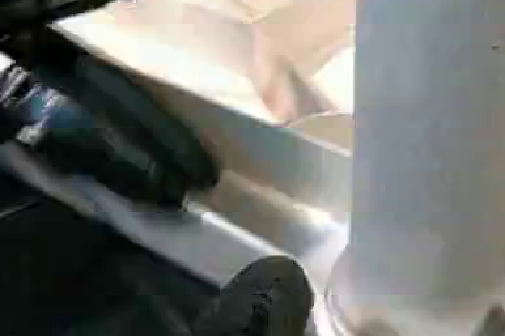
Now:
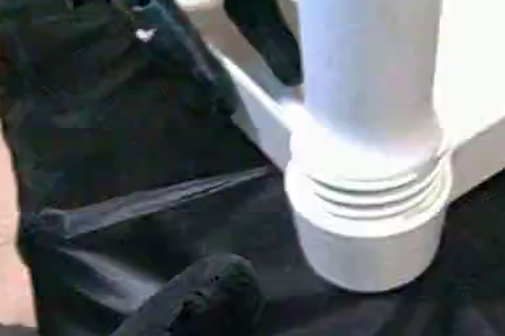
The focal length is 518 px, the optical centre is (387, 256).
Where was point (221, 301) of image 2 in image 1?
on the gripper
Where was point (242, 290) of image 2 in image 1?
on the gripper
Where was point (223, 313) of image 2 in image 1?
on the gripper
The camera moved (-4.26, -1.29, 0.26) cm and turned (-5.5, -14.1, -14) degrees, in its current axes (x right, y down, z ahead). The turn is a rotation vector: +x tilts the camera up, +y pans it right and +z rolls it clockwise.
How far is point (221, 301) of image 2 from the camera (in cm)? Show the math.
Match in image 1: it moves with the camera, so can't triangulate
Depth ≈ 8.2 cm
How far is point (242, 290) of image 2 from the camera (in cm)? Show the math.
Match in image 1: it moves with the camera, so can't triangulate
Depth ≈ 8.9 cm
